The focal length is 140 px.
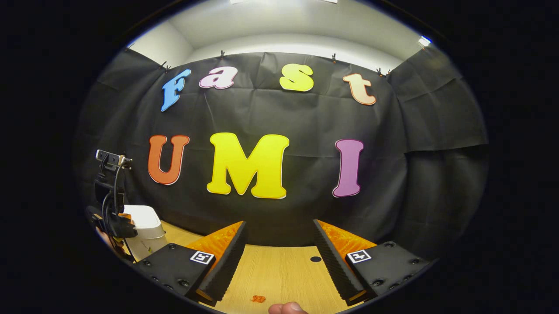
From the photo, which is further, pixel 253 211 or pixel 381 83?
pixel 381 83

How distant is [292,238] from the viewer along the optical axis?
59.3cm

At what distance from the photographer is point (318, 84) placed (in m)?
0.659

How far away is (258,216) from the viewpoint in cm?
55.9

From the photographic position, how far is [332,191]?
22.13 inches

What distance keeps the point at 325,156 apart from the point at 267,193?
0.965 feet

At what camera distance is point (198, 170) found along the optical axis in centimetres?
55.7

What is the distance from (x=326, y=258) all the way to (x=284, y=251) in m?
0.650

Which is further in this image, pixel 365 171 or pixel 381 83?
pixel 381 83

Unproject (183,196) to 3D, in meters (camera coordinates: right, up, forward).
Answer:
(-0.473, -0.191, 0.544)

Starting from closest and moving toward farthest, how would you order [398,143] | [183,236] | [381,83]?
[183,236] → [398,143] → [381,83]

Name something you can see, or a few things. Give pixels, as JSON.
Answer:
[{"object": "bin", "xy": [141, 229]}]

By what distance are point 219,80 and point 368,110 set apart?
85.5cm

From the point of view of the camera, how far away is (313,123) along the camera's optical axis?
0.601m

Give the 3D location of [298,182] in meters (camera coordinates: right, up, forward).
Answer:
(0.074, -0.095, 0.561)

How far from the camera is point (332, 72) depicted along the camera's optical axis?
693 millimetres

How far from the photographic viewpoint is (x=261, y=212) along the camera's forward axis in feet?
1.827

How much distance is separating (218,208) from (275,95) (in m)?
0.664
